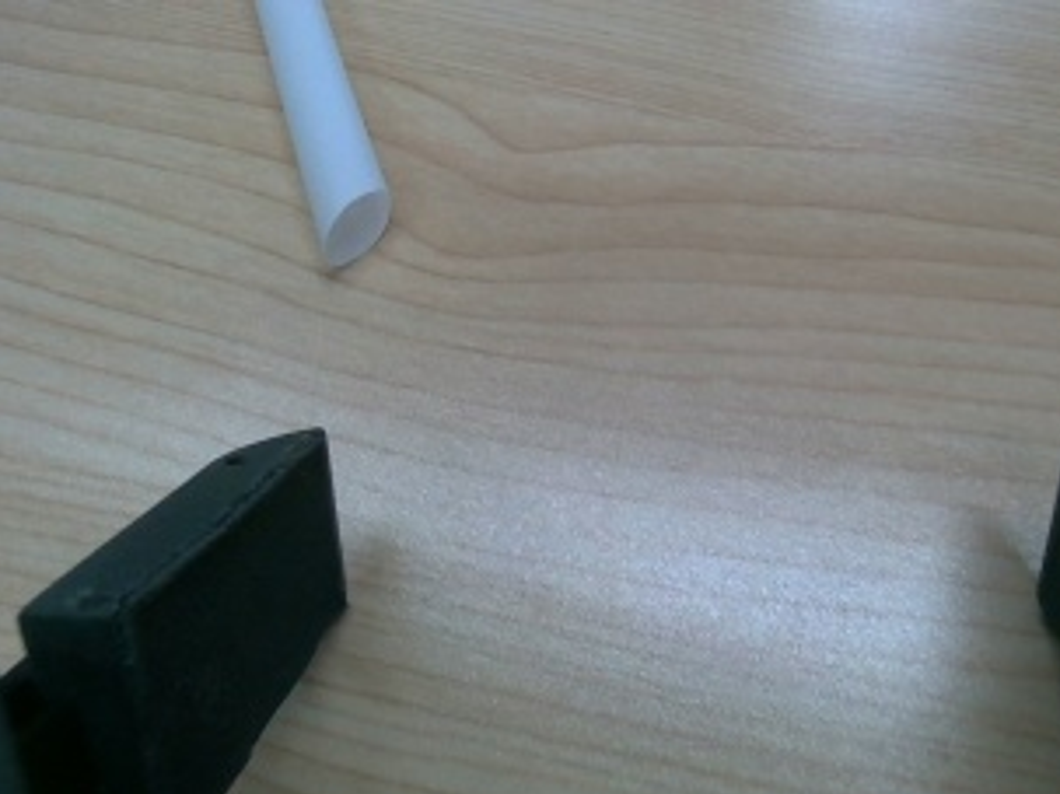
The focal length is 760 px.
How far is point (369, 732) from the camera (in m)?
0.091
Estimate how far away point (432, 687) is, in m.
0.093
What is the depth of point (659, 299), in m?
0.120
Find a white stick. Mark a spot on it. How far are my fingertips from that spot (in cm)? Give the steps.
Where the fingertips would meet: pixel (681, 463), depth ≈ 11.2 cm
White stick: pixel (348, 190), depth ≈ 11.6 cm
Ahead = object depth - fingertip depth = 11.6 - 11.2 = 0.4 cm
Right of the fingertips ≈ -5.1 cm
Down from the fingertips ≈ -4.2 cm
Distance = √(ahead² + right² + down²) = √(0.4² + (-5.1)² + (-4.2)²) = 6.6 cm
